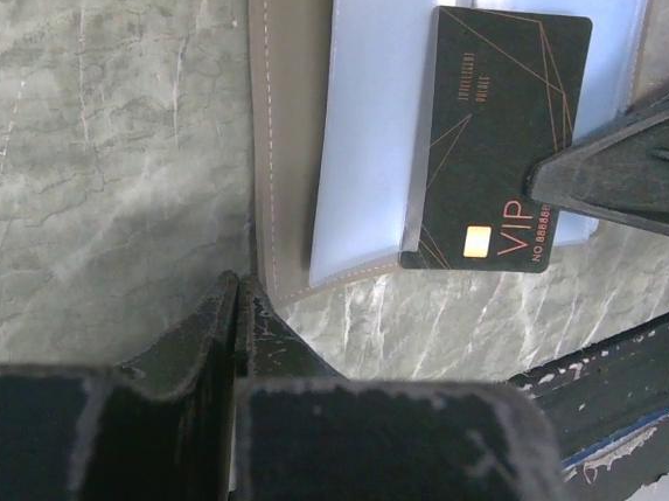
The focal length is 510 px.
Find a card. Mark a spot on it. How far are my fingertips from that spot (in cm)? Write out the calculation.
Where the fingertips would meet: pixel (240, 283), depth ~ 14.9 cm
Card: pixel (511, 54), depth ~ 15.8 cm
Ahead = object depth - fingertip depth = 15.8 - 14.9 = 0.9 cm
Right of the fingertips ~ 8.5 cm
Down from the fingertips ~ -7.1 cm
Distance = sqrt(ahead**2 + right**2 + down**2) = sqrt(0.9**2 + 8.5**2 + (-7.1)**2) = 11.1 cm
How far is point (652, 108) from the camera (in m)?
0.158
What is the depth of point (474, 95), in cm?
16.0
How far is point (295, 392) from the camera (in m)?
0.033
